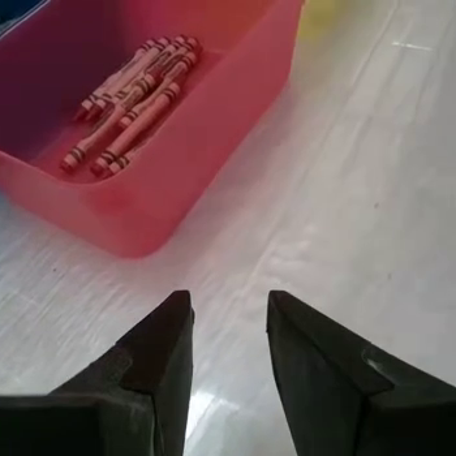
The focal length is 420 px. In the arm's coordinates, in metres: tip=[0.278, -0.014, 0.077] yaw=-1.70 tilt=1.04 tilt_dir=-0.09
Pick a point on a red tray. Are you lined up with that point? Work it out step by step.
Red tray: at (121, 143)
Spot straight below the gripper: (231, 406)
Error right in the picture ≈ -0.055 m
Error up in the picture ≈ 0.148 m
Picture right, in the arm's axes = (cos(yaw), sin(yaw)) = (cos(-1.70), sin(-1.70)) = (-0.129, -0.992)
Picture up, in the arm's axes = (-sin(yaw), cos(yaw)) = (0.992, -0.129)
Move = error right × picture right + error up × picture up = -0.055 × (-0.129, -0.992) + 0.148 × (0.992, -0.129) = (0.154, 0.035) m
Goal = tip + move = (0.278, -0.014) + (0.154, 0.035) = (0.432, 0.021) m
Distance to move = √(0.154² + 0.035²) = 0.158 m
Lined up (within 0.02 m)? 0.158 ≥ 0.02, so no
